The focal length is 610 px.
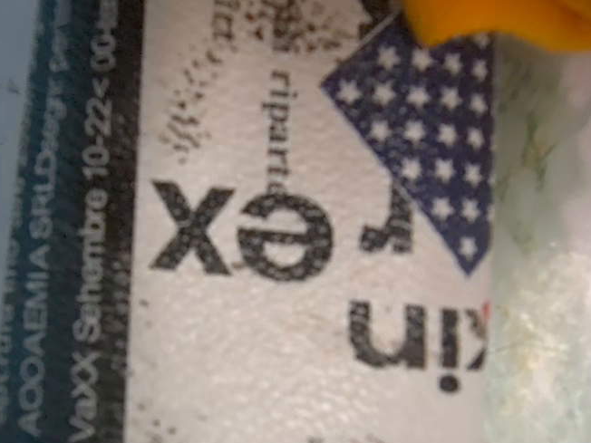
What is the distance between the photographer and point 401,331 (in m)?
0.070

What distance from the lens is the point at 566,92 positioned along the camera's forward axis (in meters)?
0.122

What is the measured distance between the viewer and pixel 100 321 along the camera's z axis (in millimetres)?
60

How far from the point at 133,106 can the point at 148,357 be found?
2.5 centimetres

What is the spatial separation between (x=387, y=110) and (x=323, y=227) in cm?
1.5

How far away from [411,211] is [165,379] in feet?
0.109

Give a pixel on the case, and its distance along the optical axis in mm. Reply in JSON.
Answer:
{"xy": [247, 380], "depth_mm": 62}

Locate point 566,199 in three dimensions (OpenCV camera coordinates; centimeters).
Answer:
(4.7, -0.3, 11.8)

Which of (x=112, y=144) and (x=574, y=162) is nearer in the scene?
(x=112, y=144)

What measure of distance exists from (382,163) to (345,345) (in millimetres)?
20

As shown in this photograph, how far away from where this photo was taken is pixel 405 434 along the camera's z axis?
2.65 inches

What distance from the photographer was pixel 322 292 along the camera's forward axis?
0.221 ft

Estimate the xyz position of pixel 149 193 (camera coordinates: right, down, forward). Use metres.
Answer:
(-0.016, -0.003, 0.064)

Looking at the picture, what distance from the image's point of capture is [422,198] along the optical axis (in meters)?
0.074

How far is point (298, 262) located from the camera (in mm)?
67

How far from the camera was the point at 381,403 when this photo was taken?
0.067 meters
